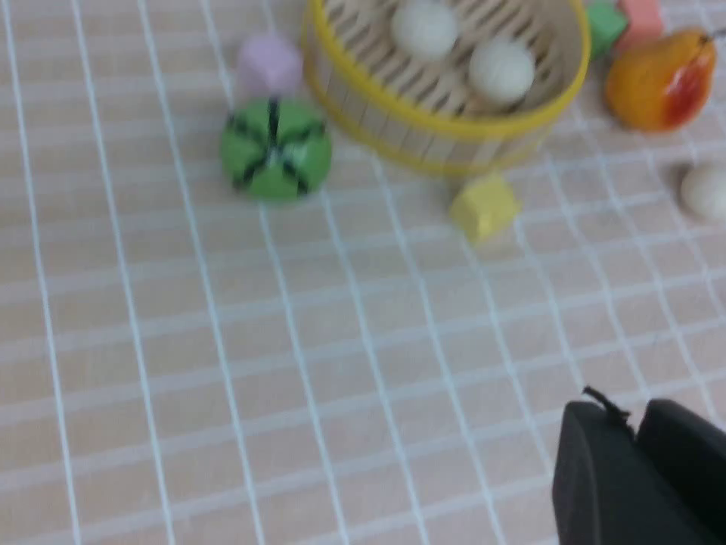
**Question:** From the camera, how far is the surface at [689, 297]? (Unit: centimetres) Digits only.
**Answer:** 57.5

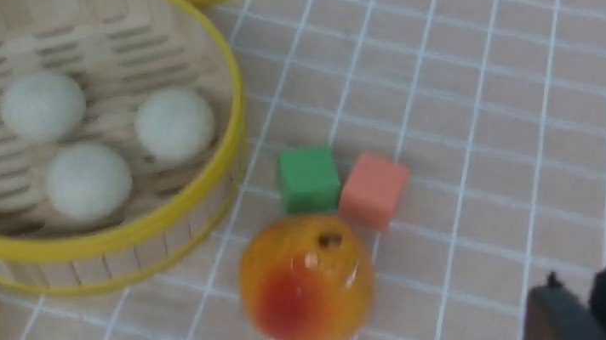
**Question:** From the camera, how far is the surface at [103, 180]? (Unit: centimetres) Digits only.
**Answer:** 46.2

